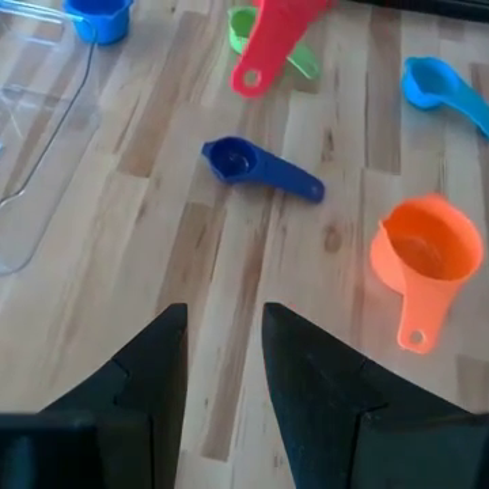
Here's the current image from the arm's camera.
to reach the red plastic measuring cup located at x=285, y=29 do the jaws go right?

Yes

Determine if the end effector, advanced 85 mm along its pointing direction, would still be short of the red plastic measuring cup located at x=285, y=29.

Yes

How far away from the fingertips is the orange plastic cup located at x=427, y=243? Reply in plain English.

Right now, the orange plastic cup located at x=427, y=243 is 392 mm from the gripper tips.

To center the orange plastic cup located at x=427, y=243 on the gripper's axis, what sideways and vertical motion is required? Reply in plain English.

The sideways and vertical offset from the gripper's axis to the orange plastic cup located at x=427, y=243 is 222 mm to the right and 88 mm down.

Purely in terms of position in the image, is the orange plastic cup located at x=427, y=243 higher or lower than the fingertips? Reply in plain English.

In the image, the orange plastic cup located at x=427, y=243 appears higher than the fingertips.

